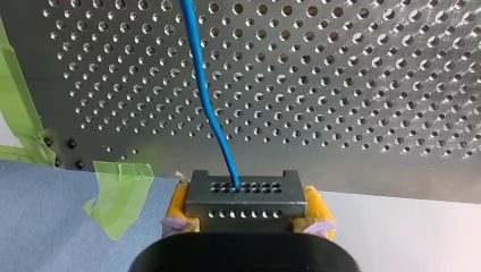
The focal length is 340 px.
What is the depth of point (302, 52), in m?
0.29
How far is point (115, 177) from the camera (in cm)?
41.1
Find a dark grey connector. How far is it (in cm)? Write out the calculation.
Pixel: (242, 198)
Opposite edges: (185, 201), (305, 201)
Size in the image = 305 - 185 = 120 px
Physical size ≈ 4.2 cm
Depth = focal length · physical size / size in the image = 340 · 4.2 / 120 = 11.9 cm
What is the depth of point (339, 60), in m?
0.29
